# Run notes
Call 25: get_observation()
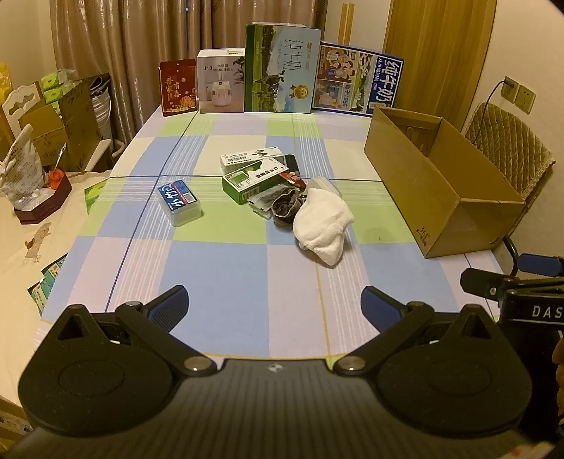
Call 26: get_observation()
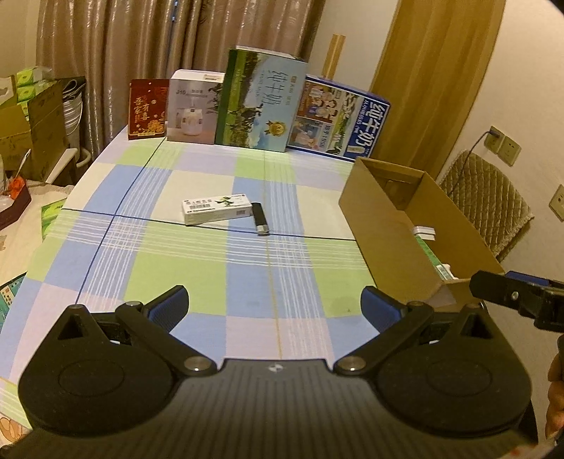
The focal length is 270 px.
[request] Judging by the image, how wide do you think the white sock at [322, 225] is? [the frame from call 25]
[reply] Around 7.6 centimetres, I'd say.
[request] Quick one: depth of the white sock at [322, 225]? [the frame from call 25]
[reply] Close to 36.0 centimetres.
